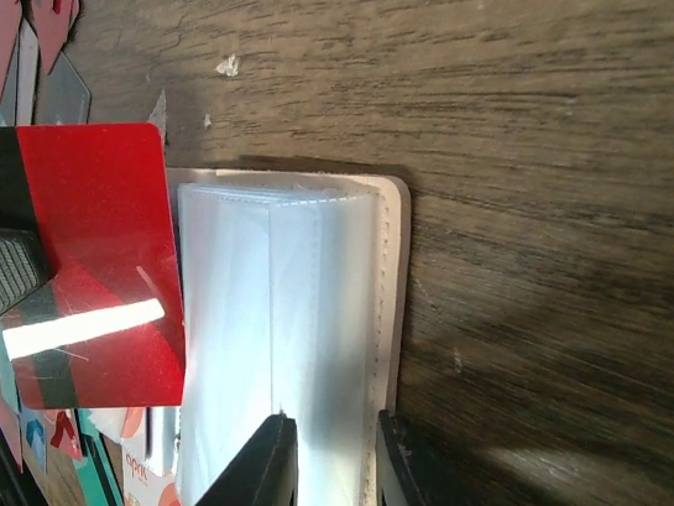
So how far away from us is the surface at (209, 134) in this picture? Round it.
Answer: 14 cm
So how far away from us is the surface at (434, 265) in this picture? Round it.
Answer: 9 cm
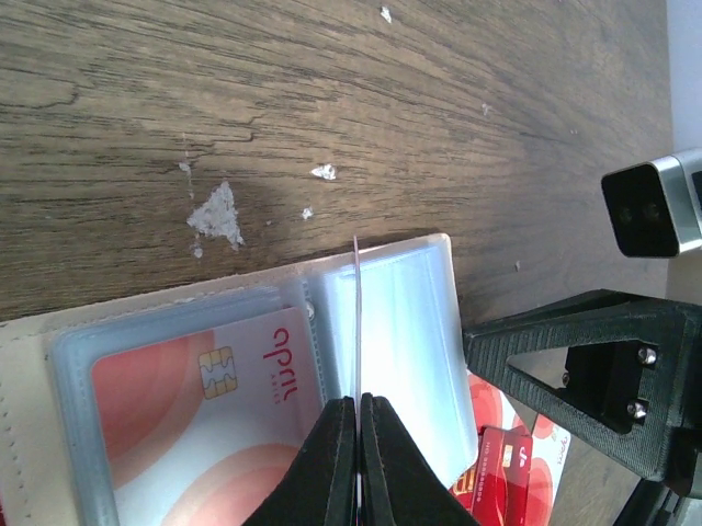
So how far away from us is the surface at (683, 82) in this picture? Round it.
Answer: 55 cm
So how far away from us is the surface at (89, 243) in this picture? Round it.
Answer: 10 cm
